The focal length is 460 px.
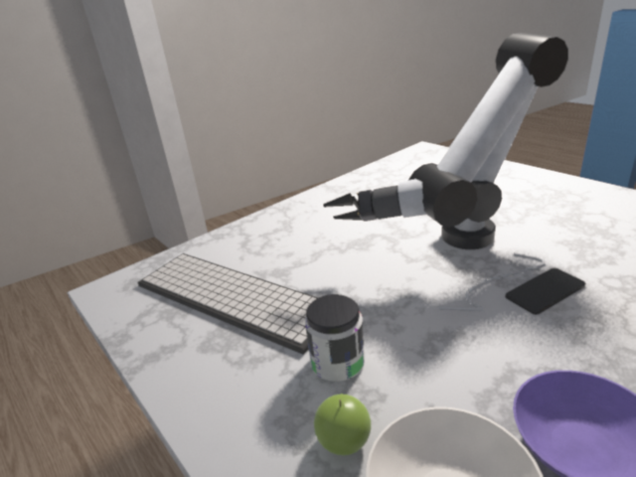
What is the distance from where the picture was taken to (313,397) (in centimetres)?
68.8

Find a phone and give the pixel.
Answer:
(545, 290)

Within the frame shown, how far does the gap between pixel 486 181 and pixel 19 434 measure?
73.53 inches

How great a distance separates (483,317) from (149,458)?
132.7cm

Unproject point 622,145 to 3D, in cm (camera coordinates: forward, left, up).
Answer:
(233.5, -153.3, 46.8)

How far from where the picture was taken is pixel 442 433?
0.59m

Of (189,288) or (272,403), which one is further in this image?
(189,288)

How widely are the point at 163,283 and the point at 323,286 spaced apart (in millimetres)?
334

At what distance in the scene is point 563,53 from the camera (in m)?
0.85

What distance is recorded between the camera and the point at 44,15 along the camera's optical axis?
2297mm

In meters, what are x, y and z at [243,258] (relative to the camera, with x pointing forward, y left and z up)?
(1.052, 0.168, -0.046)

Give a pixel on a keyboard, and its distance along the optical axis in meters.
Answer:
[235, 299], 0.891 meters

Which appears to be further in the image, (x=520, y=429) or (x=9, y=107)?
(x=9, y=107)

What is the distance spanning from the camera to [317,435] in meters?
0.59

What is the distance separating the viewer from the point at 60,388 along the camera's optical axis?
1.93m

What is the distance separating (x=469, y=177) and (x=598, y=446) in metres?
0.45

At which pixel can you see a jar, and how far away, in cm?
(335,337), 66.3 cm

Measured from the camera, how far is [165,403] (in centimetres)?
70.4

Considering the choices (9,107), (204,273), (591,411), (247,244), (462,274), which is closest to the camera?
(591,411)

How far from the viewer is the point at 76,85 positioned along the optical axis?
248.2 centimetres
